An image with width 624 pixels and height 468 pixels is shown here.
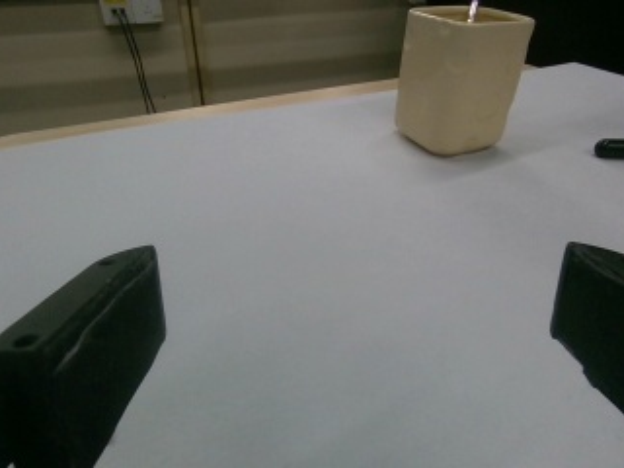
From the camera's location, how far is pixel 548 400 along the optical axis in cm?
18.1

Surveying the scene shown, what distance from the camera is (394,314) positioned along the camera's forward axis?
0.222 meters

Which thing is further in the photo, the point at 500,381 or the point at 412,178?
the point at 412,178

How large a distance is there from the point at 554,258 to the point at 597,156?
7.21 inches

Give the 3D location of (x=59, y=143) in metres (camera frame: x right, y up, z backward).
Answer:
(-0.229, 0.082, -0.384)

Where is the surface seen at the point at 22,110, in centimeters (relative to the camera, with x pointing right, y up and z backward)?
(-85.8, 36.7, -125.4)

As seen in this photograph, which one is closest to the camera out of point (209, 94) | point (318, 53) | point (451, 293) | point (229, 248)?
point (451, 293)

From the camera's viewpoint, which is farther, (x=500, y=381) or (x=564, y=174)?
(x=564, y=174)

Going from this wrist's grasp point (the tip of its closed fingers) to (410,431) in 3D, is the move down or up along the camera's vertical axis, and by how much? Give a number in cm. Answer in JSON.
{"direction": "down", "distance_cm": 7.3}

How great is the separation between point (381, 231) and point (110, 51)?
4.345 feet

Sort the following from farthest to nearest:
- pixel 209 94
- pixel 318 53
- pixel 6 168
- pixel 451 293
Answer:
pixel 318 53 → pixel 209 94 → pixel 6 168 → pixel 451 293

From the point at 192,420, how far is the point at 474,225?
21.6 centimetres

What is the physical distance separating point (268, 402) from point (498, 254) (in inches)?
6.70

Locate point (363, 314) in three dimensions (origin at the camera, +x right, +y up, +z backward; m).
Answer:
(0.027, -0.042, -0.221)

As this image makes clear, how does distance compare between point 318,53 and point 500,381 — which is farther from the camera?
point 318,53

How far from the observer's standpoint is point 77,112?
132.7 cm

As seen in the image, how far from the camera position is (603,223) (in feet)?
0.963

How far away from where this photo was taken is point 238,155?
371 millimetres

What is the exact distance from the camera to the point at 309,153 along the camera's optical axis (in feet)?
1.234

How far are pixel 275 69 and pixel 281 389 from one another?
1.590m

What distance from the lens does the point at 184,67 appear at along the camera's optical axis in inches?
56.28

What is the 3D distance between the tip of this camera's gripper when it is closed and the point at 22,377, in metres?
0.076

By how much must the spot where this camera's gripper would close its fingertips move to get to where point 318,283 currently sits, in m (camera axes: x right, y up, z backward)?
(-0.007, -0.021, -0.127)

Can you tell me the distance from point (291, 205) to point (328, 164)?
0.070 m

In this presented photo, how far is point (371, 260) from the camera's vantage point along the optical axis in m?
0.258

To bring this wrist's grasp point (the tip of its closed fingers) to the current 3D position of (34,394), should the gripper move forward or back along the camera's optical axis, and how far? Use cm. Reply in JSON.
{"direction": "back", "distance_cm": 5.6}

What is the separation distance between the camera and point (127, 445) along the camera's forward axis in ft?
0.540
